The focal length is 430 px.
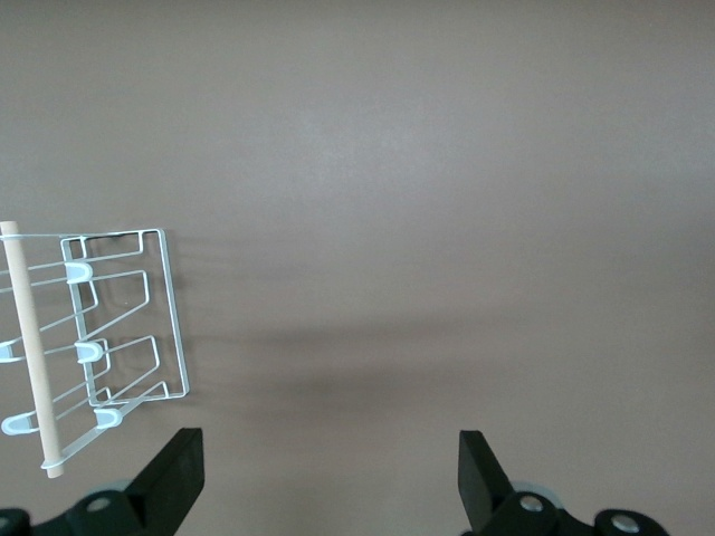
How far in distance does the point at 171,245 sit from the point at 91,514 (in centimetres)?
50.4

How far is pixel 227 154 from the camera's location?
54.5 centimetres

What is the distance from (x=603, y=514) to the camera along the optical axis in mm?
102

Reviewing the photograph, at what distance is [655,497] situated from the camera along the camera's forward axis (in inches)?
23.63

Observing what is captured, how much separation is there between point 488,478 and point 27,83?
2.233ft

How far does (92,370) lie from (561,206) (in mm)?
657

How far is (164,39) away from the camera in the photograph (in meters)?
0.528

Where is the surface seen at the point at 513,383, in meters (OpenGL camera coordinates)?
(0.205, -0.149, -0.581)

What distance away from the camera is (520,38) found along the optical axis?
1.721 ft

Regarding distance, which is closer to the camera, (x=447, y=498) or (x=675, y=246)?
(x=675, y=246)

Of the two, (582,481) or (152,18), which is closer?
(152,18)

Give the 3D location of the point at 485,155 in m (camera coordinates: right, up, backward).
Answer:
(0.156, 0.147, -0.543)

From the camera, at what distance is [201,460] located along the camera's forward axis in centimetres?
16.6

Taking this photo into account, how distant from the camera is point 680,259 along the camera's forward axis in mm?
558

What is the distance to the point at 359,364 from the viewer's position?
57.9 centimetres

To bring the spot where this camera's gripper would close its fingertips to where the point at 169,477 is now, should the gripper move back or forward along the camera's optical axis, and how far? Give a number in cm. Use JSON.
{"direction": "back", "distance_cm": 4.0}

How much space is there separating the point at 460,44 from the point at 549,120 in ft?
0.472

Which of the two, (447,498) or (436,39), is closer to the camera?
(436,39)

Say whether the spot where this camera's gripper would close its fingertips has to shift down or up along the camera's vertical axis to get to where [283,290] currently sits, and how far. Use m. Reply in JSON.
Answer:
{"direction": "up", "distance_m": 0.039}

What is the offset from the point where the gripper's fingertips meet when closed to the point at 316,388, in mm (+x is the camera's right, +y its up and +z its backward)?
(-49, -93, -419)

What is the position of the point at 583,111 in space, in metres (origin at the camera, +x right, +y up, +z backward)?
(0.277, 0.202, -0.535)

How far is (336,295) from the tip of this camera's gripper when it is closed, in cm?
40.5

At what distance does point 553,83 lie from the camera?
53.1 centimetres

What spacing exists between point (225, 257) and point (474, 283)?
1.068ft

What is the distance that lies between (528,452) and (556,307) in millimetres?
206
